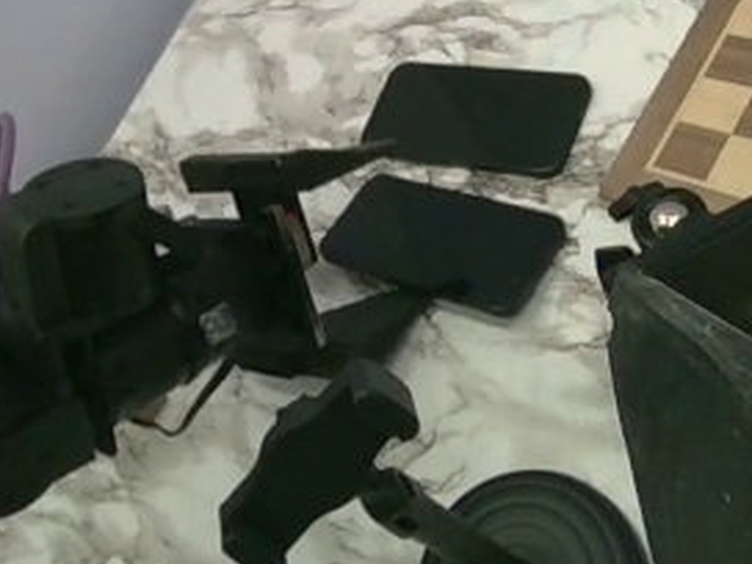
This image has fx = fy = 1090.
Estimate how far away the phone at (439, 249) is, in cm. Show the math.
Physical size ≈ 6.5 cm
Edge pixels: (427, 292), (457, 191)
Apparent size = √((457 − 427)² + (292 − 191)²) = 105 px
Depth = focal length × physical size ÷ apparent size = 1090 × 6.5 ÷ 105 = 67.5 cm
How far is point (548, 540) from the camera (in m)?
0.50
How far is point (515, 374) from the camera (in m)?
0.58
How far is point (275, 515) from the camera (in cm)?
36.0
